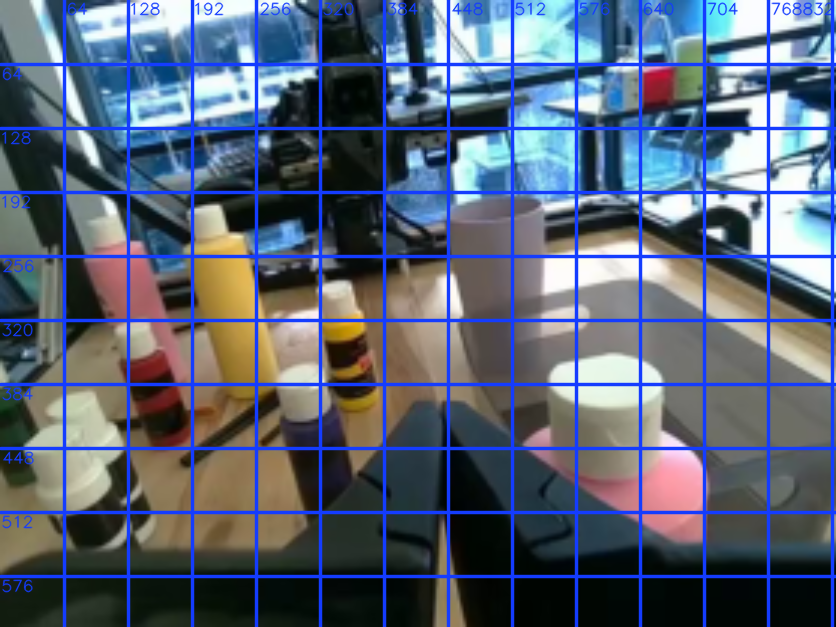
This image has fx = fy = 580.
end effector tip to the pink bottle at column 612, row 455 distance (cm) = 5.0
